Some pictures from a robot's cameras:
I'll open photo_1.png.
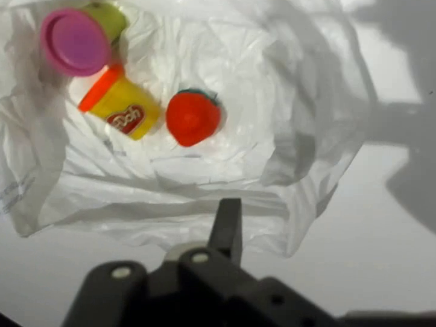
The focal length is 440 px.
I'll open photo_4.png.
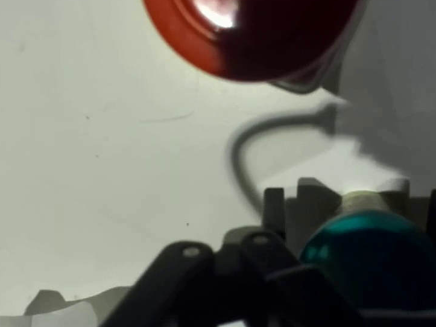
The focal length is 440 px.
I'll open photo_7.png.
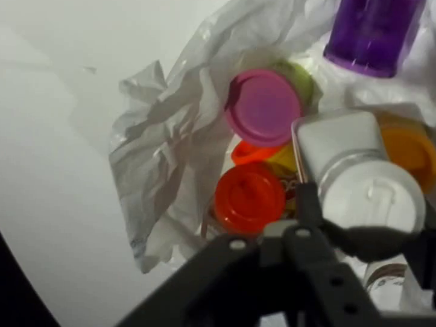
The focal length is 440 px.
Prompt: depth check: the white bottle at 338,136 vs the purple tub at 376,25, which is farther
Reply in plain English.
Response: Of the white bottle at 338,136 and the purple tub at 376,25, the more remote from the camera is the purple tub.

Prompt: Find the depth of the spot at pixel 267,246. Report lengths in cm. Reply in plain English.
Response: The spot at pixel 267,246 has a depth from the camera of 12.7 cm.

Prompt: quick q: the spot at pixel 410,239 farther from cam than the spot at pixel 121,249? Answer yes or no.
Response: No

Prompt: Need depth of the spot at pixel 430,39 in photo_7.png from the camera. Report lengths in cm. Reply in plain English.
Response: The estimated depth of the spot at pixel 430,39 in photo_7.png from the camera is 25.9 cm.

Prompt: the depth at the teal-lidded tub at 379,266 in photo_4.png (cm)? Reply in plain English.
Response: The distance between the lens and the teal-lidded tub at 379,266 in photo_4.png is 13.0 cm.

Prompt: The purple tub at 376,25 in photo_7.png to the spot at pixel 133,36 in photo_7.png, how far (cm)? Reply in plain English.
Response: Measured point to point, the purple tub at 376,25 in photo_7.png and the spot at pixel 133,36 in photo_7.png are 19.6 cm apart.

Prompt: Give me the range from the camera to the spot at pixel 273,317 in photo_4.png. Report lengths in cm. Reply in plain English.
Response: Looking through the camera, the spot at pixel 273,317 in photo_4.png is about 10.1 cm away.

